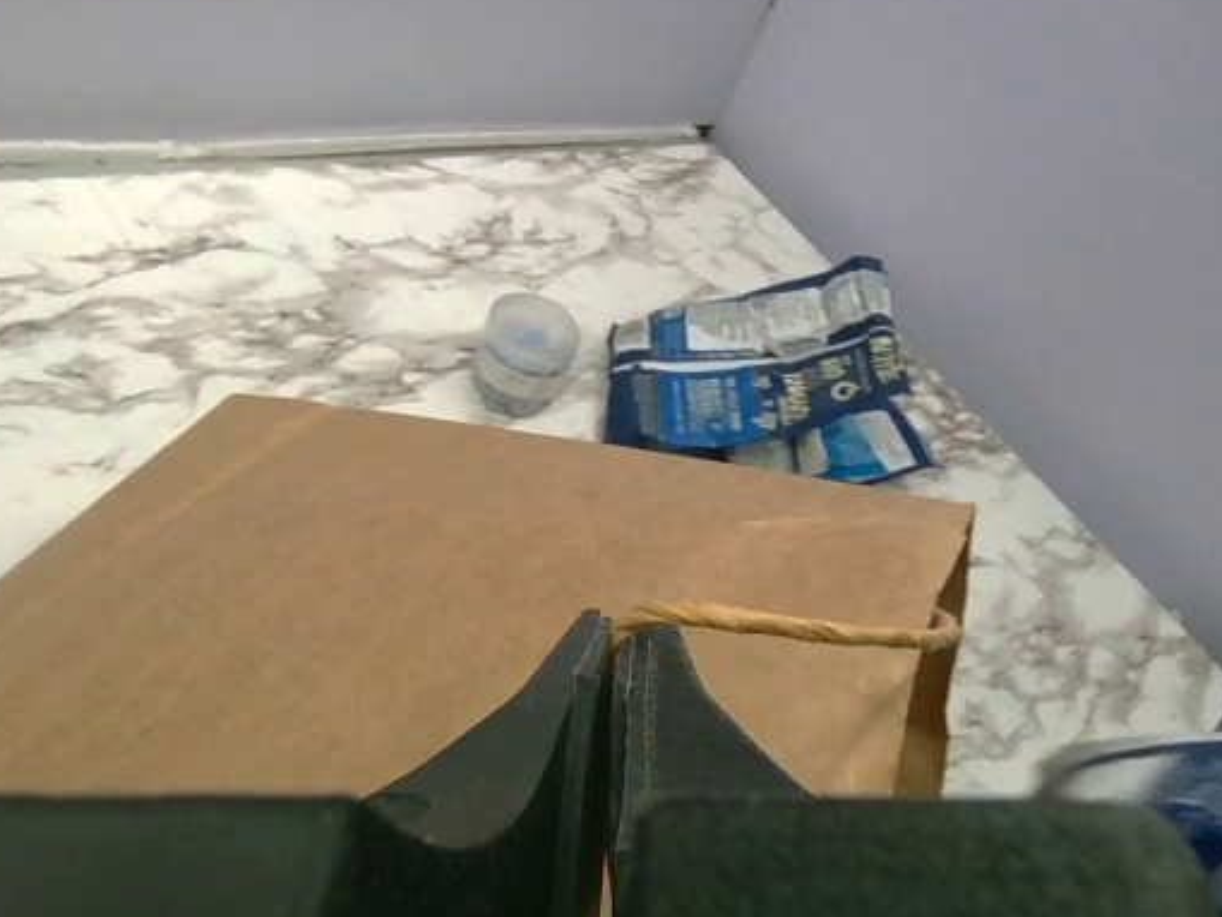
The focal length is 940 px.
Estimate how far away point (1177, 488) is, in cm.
77.7
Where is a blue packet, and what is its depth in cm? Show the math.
Pixel: (771, 363)
Edge pixels: (607, 406), (894, 328)
Span in pixels = sqrt((894 - 607)^2 + (406 - 328)^2) = 297 px
Actual span ≈ 19.6 cm
Distance = focal length * actual span / span in pixels = 940 * 19.6 / 297 = 62.0 cm
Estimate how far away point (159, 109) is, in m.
0.62
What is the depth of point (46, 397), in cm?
47.2
